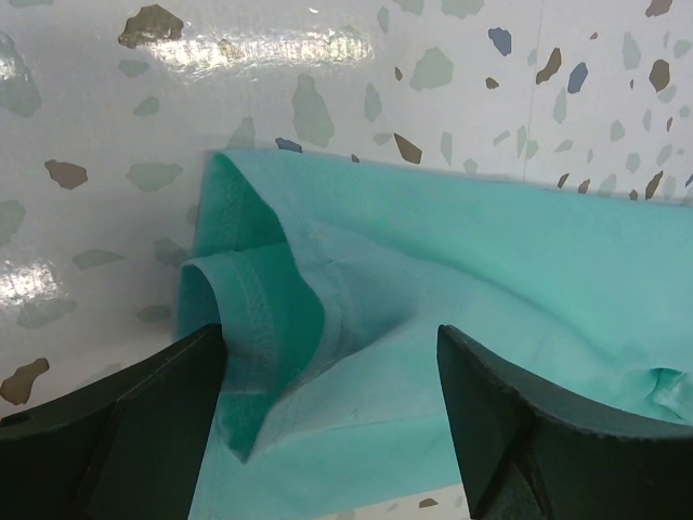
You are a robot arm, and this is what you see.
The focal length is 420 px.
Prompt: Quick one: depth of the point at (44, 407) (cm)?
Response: 7.8 centimetres

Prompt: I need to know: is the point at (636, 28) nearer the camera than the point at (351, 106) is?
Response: no

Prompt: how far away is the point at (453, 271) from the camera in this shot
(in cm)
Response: 19.0 centimetres

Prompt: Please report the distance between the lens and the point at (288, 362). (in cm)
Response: 14.4 centimetres

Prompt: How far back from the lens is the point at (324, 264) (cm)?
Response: 13.7 centimetres

